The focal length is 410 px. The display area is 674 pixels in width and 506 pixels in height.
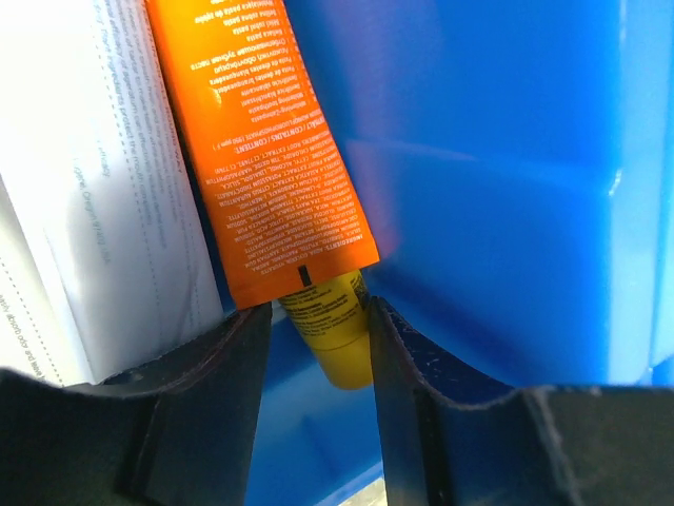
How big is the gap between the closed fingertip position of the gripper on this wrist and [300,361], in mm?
34

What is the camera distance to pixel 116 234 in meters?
0.10

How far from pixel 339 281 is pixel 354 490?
6.6 cm

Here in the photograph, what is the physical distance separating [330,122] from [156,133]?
46mm

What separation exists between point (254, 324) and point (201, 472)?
0.05 metres

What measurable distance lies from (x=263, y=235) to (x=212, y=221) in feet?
0.05

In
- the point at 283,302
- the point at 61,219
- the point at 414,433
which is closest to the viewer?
the point at 414,433

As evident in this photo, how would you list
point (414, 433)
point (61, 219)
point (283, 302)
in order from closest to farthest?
point (414, 433) → point (61, 219) → point (283, 302)

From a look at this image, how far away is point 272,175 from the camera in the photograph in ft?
0.38

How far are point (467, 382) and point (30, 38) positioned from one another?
10.5cm

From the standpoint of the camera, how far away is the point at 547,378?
0.08m

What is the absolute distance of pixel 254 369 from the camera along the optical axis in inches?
4.78

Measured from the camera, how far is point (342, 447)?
0.14 m

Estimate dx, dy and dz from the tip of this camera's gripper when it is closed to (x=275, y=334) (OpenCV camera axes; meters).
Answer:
(-0.018, 0.013, 0.013)

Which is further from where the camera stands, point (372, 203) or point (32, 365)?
point (372, 203)

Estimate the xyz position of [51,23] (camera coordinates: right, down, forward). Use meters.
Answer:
(-0.055, -0.045, 0.079)

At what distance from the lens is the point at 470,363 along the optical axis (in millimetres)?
107

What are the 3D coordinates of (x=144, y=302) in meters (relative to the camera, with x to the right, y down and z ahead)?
(-0.048, 0.012, 0.104)

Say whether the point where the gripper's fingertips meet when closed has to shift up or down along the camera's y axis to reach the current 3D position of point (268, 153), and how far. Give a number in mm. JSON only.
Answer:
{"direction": "up", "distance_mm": 46}

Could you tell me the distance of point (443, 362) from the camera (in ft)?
0.28

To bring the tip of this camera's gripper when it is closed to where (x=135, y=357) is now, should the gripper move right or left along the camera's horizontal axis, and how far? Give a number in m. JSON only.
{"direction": "left", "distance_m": 0.045}

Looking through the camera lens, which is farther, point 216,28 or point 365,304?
point 365,304

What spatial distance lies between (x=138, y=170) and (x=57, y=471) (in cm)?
7.0

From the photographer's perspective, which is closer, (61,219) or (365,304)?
(61,219)

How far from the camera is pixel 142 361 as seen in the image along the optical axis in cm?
10.6

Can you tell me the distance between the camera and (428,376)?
0.08 metres

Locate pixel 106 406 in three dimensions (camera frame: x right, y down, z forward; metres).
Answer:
(-0.025, 0.017, 0.045)
